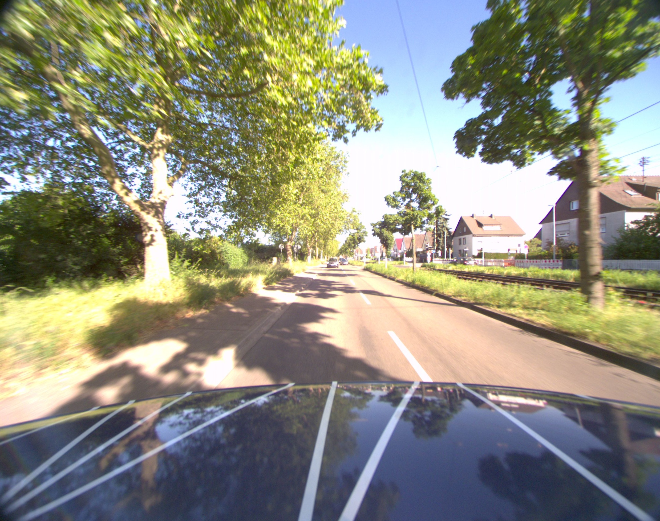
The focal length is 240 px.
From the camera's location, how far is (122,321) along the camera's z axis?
5.03m

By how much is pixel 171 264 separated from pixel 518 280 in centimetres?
1954

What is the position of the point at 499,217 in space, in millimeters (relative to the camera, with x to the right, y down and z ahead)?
(40198, -10264, 56330)

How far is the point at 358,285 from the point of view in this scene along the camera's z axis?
14650 millimetres

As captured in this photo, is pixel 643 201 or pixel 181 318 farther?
pixel 643 201

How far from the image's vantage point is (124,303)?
19.1ft

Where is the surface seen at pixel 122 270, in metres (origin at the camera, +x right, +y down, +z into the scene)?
(-10.10, 0.47, 12.07)

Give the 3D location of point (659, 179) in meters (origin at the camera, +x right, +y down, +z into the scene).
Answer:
(40.69, -10.05, 28.98)

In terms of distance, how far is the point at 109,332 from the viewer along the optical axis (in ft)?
13.8

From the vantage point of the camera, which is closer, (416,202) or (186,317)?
(186,317)

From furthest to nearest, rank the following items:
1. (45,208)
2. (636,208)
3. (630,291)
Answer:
(636,208), (630,291), (45,208)

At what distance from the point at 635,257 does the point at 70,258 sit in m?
37.7

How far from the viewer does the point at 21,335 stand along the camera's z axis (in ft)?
12.4

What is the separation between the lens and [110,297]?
619 centimetres

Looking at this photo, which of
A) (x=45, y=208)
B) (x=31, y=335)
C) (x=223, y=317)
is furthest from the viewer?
(x=45, y=208)

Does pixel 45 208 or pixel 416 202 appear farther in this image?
pixel 416 202

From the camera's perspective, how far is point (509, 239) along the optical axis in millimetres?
52360

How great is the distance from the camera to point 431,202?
1481cm

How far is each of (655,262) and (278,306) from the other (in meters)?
28.5

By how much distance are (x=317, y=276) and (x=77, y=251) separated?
15.6m

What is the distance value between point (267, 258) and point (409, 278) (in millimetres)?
32984

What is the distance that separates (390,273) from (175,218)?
13.5m

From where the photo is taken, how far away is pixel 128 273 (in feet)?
40.5
